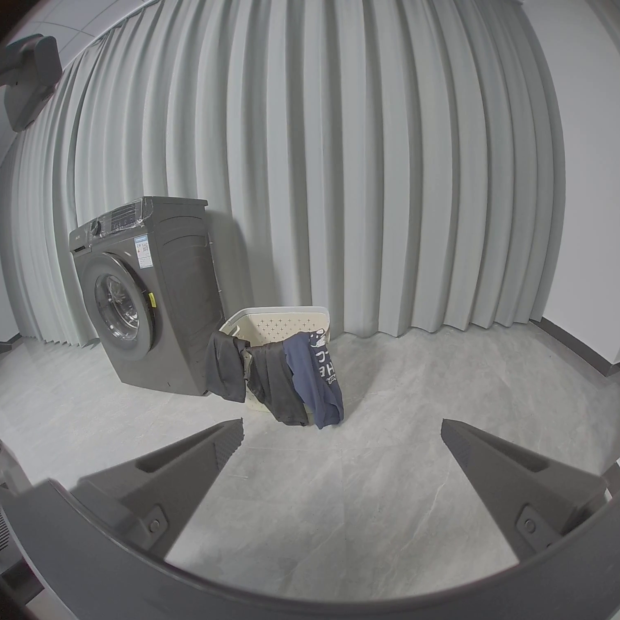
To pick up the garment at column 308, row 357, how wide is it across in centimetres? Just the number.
13.2

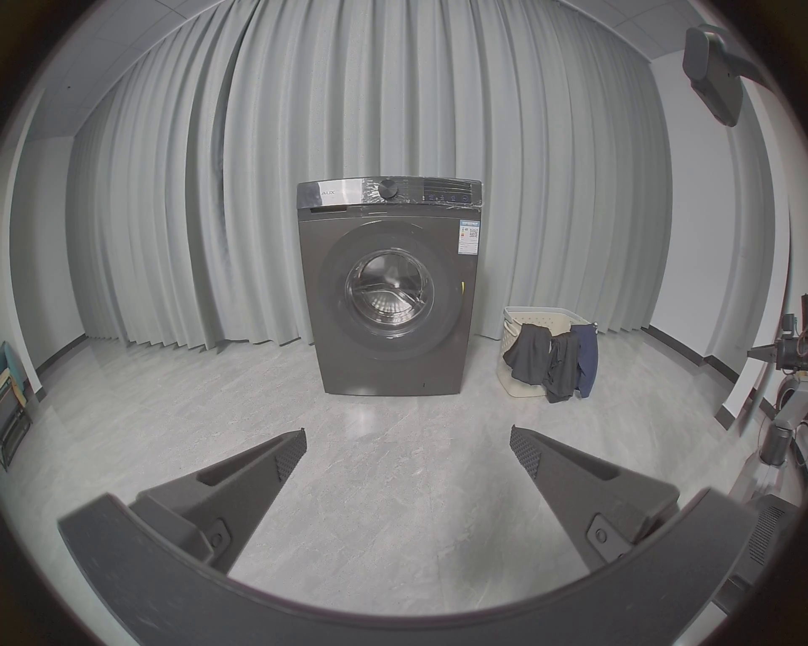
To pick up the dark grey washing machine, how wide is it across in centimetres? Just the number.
57.4

